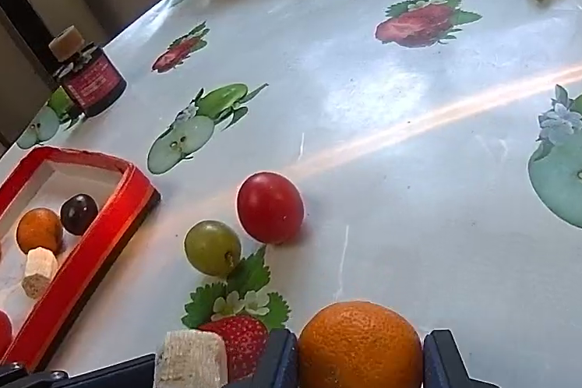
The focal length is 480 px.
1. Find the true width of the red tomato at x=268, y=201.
3.0 cm
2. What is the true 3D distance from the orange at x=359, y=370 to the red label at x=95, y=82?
43.9 cm
